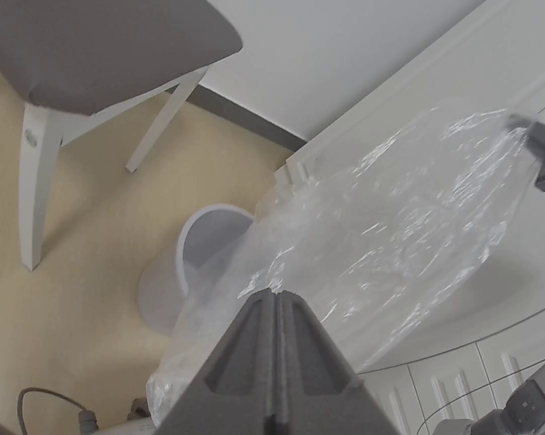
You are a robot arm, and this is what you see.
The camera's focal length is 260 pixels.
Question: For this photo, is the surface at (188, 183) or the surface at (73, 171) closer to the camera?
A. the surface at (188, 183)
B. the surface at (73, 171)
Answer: B. the surface at (73, 171)

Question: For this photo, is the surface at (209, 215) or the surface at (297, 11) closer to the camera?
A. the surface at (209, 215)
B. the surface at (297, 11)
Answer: A. the surface at (209, 215)

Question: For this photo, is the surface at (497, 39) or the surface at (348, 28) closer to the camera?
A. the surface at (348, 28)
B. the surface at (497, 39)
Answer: B. the surface at (497, 39)

